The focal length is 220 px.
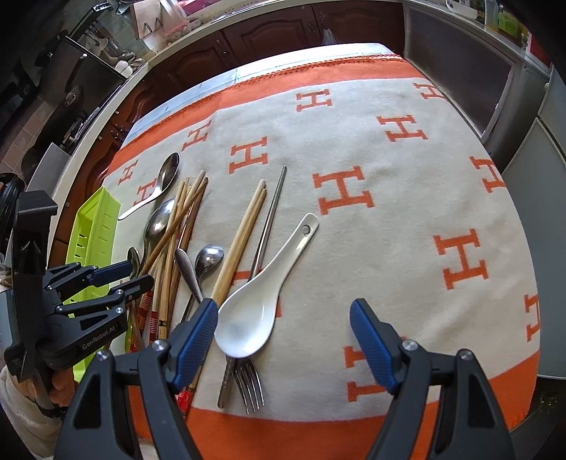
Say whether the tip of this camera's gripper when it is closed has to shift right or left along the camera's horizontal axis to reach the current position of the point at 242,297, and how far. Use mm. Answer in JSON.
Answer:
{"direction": "left", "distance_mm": 32}

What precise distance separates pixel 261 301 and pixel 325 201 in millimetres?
98

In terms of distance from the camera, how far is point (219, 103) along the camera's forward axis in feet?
0.947

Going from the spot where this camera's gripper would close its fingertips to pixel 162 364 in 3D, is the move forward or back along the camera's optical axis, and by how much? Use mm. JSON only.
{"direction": "back", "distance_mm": 65}

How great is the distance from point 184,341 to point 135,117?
86.7cm

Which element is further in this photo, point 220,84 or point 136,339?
point 220,84

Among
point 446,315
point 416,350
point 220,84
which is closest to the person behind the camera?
point 416,350

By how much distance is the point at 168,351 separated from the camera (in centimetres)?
6.9

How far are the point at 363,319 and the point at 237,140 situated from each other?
239 mm

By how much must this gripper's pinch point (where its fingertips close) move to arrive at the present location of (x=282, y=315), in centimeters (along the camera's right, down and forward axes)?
(-0.2, 1.7, 2.7)

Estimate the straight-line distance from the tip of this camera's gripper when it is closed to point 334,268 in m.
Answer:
0.050

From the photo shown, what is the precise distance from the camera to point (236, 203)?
20.6 centimetres

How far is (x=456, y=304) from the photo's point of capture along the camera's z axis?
119 millimetres

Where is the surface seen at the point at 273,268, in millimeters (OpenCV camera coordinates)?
(-8, 19, 165)

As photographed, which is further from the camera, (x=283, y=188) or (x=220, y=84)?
(x=220, y=84)

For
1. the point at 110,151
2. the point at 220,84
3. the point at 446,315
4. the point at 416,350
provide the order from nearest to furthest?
1. the point at 416,350
2. the point at 446,315
3. the point at 220,84
4. the point at 110,151

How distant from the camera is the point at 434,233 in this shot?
0.143 meters

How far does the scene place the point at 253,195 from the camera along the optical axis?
0.203m

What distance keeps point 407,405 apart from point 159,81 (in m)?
1.150

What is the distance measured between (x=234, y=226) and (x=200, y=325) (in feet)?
0.393

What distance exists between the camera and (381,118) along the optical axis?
19.6cm

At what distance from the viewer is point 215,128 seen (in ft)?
0.869

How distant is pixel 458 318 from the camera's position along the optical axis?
4.53 inches

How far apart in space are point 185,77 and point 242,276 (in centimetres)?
100.4

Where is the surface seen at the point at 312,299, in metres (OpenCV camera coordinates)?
(0.021, 0.041, 0.155)

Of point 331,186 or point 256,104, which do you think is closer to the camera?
point 331,186

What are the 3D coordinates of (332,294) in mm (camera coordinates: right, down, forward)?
(35, 37, 152)
